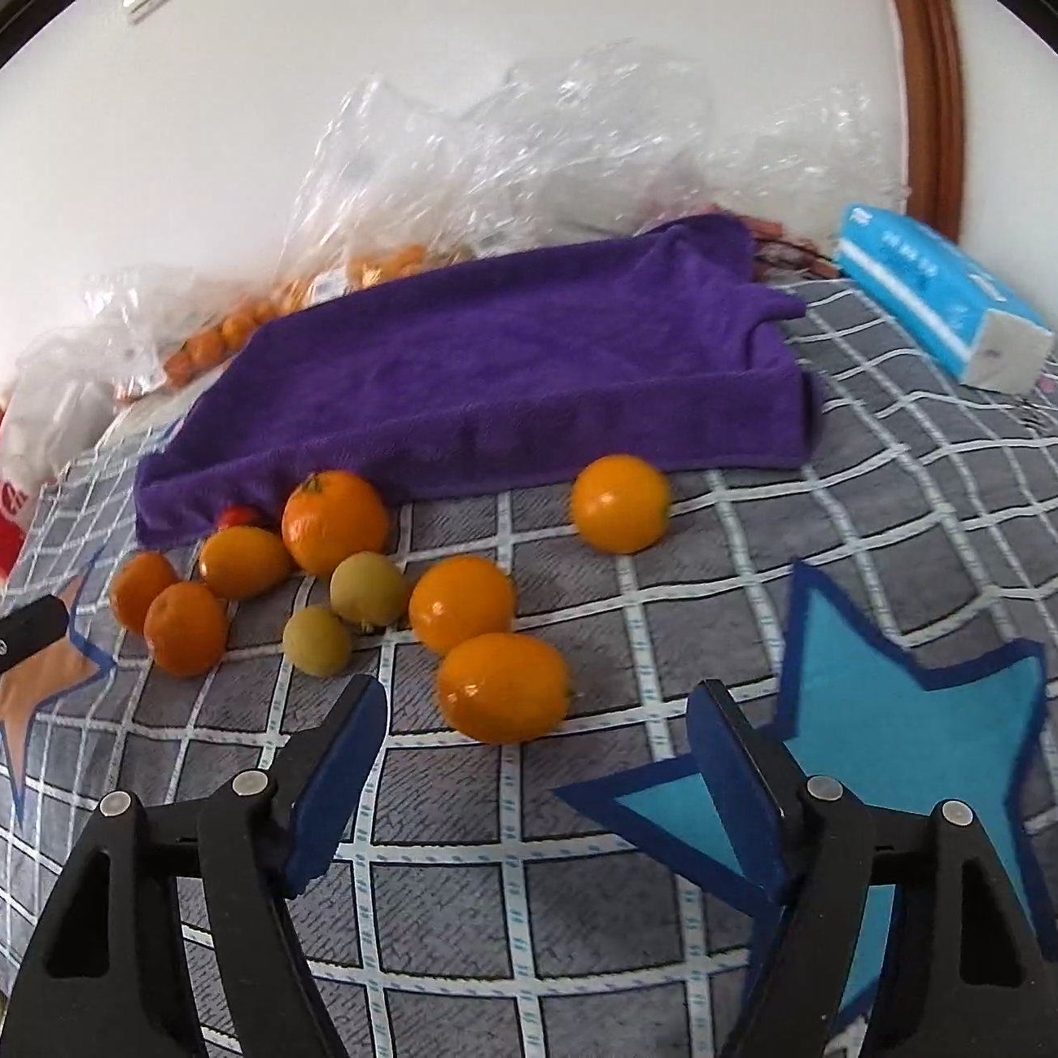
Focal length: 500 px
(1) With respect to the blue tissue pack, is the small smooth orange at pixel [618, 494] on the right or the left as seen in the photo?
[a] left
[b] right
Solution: a
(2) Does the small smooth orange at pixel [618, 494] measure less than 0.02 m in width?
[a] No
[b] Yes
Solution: a
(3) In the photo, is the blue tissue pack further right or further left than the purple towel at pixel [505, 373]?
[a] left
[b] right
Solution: b
